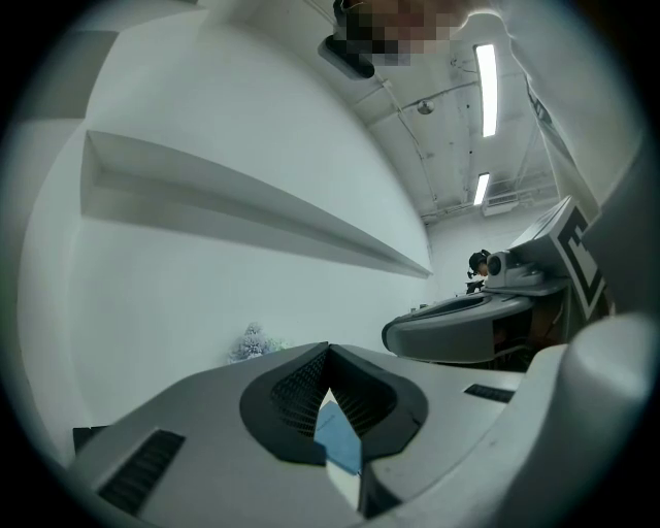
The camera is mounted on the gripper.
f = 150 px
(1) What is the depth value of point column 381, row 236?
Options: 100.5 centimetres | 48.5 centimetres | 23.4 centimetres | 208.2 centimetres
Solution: 100.5 centimetres
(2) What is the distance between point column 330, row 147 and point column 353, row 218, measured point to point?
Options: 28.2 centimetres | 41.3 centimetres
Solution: 41.3 centimetres
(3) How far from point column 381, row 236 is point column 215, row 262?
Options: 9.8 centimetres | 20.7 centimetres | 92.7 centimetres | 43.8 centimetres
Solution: 92.7 centimetres
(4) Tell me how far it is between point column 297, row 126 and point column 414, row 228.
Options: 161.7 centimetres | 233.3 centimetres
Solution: 233.3 centimetres
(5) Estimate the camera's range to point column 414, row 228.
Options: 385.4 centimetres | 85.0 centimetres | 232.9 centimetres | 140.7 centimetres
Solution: 232.9 centimetres
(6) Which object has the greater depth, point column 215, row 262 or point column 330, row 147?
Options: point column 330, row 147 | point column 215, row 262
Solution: point column 330, row 147
